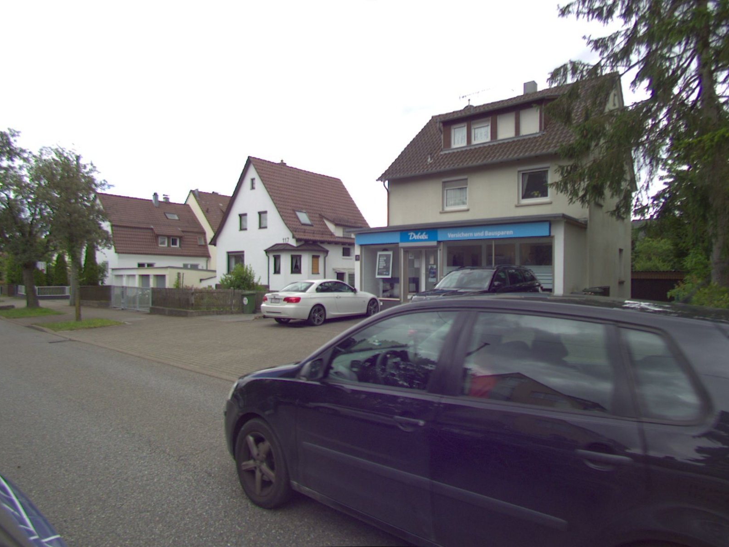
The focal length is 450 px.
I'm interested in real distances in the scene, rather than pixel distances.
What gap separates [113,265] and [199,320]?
110 ft

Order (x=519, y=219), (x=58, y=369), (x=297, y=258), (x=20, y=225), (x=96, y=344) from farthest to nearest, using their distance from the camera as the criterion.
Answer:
1. (x=297, y=258)
2. (x=20, y=225)
3. (x=519, y=219)
4. (x=96, y=344)
5. (x=58, y=369)

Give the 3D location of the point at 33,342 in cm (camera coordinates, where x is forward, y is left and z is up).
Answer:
(1281, 915, -185)

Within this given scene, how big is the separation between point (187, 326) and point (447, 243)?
9.32 metres

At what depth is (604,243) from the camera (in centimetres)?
1700

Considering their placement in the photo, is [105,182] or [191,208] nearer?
[105,182]

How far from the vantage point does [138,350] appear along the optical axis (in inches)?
415

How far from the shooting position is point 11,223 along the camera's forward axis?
2360cm

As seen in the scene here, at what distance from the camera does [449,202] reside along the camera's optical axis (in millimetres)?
18914

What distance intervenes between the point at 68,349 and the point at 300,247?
1853 centimetres

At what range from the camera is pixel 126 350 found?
10.7m

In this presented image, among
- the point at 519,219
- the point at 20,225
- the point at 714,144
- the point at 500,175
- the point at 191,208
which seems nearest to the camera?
the point at 714,144

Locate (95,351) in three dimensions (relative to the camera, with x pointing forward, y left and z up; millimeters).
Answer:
(10763, 6270, -1764)

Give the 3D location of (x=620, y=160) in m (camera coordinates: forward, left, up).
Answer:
(11.24, -6.43, 2.77)

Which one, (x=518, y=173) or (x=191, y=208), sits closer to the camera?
(x=518, y=173)

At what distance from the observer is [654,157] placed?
10.6 m

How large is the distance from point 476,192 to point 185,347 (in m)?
12.2

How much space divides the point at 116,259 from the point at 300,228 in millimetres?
24498

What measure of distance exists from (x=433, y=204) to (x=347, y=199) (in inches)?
750

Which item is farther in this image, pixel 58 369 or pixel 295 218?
pixel 295 218

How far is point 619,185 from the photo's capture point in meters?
11.0

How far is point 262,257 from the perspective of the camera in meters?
30.9

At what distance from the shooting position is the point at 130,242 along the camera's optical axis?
45552mm
